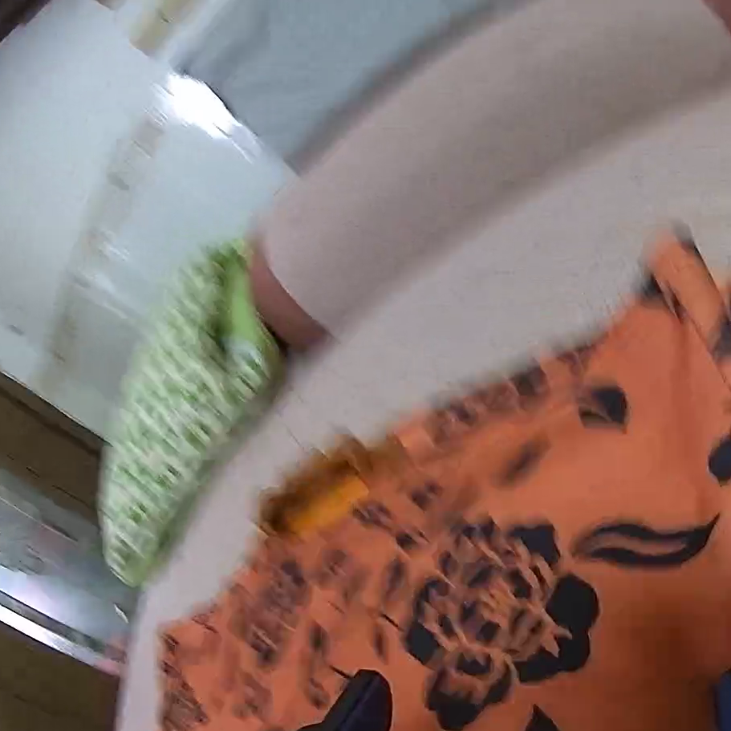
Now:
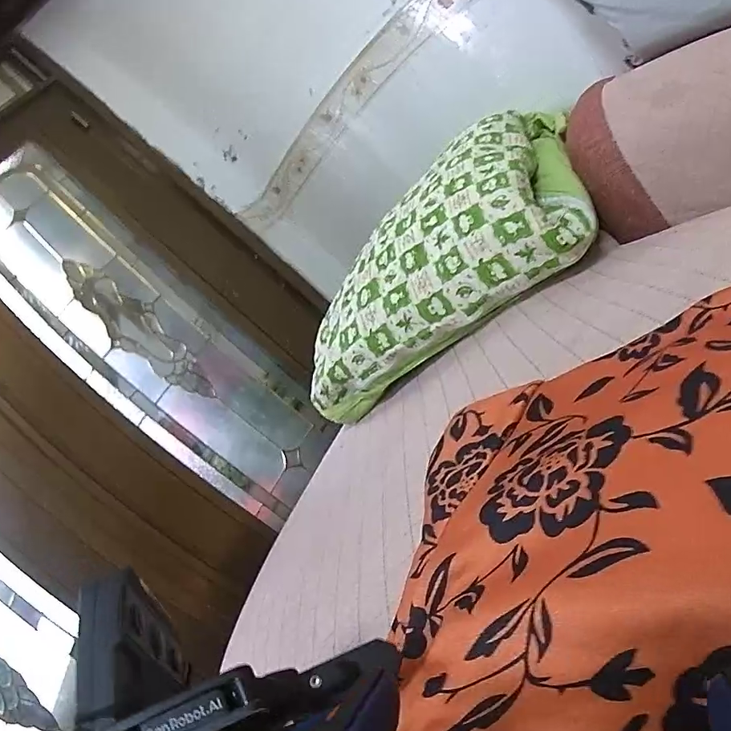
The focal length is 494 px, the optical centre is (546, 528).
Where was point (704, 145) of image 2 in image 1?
[348, 258]
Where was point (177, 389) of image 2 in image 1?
[19, 574]
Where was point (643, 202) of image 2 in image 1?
[309, 323]
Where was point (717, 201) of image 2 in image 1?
[373, 306]
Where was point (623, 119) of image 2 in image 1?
[277, 246]
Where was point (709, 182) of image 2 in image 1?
[361, 291]
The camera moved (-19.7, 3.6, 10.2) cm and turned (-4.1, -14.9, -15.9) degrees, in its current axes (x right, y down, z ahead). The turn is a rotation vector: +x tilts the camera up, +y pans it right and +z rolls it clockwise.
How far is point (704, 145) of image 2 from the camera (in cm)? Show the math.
Same point in image 1: (348, 258)
Lens distortion: too large to triangulate
Depth by eye ≈ 43.8 cm
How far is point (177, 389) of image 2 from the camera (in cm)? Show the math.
Same point in image 1: (19, 574)
Lens distortion: too large to triangulate
Depth by eye ≈ 74.8 cm
